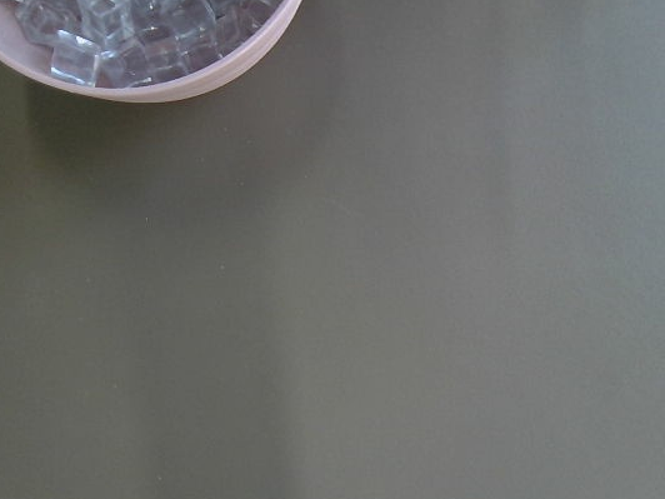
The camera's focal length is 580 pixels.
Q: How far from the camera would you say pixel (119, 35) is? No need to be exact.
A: 12 inches.
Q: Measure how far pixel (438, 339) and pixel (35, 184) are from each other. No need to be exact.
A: 11 inches.
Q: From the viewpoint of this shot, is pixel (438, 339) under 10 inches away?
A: Nope.
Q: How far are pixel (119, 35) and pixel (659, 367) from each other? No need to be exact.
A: 15 inches.
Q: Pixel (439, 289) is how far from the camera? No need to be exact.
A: 14 inches.
